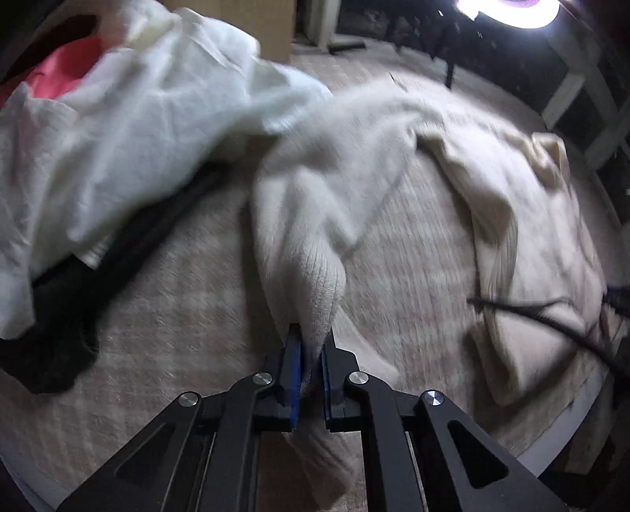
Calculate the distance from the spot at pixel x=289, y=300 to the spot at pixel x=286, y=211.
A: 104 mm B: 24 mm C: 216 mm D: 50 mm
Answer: D
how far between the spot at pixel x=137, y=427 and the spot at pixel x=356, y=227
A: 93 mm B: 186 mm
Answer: B
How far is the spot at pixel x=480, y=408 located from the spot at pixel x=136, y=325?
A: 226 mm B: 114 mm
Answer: A
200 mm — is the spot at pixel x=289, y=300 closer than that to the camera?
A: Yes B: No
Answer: A
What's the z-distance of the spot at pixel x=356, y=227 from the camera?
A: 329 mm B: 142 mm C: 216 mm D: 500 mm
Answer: B
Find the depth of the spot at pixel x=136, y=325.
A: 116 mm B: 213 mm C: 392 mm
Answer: A
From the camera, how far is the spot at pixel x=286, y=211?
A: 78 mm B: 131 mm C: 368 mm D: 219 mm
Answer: B
